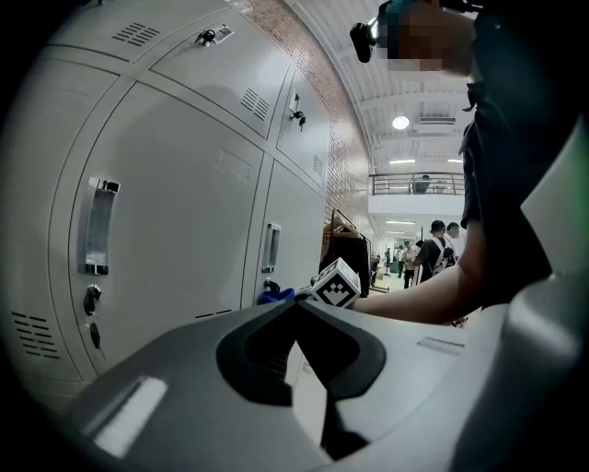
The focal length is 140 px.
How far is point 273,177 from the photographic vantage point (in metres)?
0.294

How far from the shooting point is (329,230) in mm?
1236

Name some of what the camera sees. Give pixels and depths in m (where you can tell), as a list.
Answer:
- door [176, 212]: 0.149 m
- cloth [274, 297]: 0.275 m
- hall [437, 249]

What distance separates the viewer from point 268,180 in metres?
0.282

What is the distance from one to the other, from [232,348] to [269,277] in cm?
25.2

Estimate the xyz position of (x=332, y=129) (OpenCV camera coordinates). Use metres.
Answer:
(0.577, -1.597, 1.784)

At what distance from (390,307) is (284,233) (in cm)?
27.3

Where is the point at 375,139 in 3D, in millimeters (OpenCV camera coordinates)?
(2668, -3154, 3719)

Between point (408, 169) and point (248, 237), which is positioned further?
point (408, 169)

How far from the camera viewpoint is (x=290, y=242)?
35.3 cm

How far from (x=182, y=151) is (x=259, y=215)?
168 mm

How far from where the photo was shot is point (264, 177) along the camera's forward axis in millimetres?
273

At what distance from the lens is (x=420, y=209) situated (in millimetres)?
3412

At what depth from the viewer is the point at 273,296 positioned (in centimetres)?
27.7

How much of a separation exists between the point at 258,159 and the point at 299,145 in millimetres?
185

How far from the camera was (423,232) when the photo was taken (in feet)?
8.463

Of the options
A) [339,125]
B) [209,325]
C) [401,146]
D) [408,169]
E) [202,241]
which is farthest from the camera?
[408,169]

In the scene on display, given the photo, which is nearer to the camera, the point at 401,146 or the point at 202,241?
the point at 202,241
